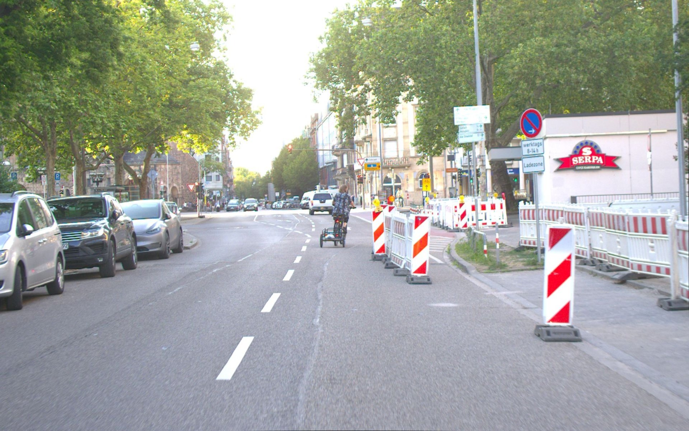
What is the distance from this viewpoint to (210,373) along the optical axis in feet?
34.0

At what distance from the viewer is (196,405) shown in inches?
347

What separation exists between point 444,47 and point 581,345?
154ft

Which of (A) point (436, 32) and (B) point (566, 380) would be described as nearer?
(B) point (566, 380)

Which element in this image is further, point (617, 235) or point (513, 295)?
point (617, 235)

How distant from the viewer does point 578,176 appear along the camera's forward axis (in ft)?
168

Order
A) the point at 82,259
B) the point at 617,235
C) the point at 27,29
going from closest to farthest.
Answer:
the point at 617,235
the point at 82,259
the point at 27,29

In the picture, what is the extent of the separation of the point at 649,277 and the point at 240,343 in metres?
9.07

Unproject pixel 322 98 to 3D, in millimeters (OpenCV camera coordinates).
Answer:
(-1156, -6473, 71082)

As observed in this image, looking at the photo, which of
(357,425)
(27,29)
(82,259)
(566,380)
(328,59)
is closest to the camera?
(357,425)

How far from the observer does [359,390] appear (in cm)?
952

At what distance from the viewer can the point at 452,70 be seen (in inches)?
2316

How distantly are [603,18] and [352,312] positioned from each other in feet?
150

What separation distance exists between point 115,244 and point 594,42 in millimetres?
37587

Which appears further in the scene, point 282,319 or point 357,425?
point 282,319

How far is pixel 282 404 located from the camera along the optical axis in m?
8.84

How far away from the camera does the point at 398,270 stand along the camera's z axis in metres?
24.7

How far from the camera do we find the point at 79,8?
32773mm

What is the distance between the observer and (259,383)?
9.90m

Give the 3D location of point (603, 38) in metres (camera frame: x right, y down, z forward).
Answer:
(12.48, -8.19, 58.77)

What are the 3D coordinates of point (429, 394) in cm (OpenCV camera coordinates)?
(66, 138, 934)

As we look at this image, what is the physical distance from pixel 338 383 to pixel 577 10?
51.4 metres

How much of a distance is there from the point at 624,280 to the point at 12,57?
17632mm
